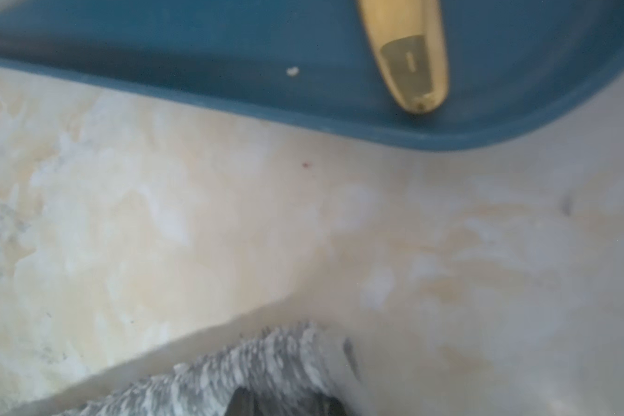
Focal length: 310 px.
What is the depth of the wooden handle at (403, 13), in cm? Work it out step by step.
Real span ≈ 1.6 cm
Endpoints: (362, 19), (439, 8)
Apparent span = √((439 - 362)² + (19 - 8)²) = 78 px
Distance = focal length · real span / apparent span = 310 · 1.6 / 78 = 6.4 cm
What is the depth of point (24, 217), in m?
0.14
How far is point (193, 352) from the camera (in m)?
0.11
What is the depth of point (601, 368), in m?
0.07
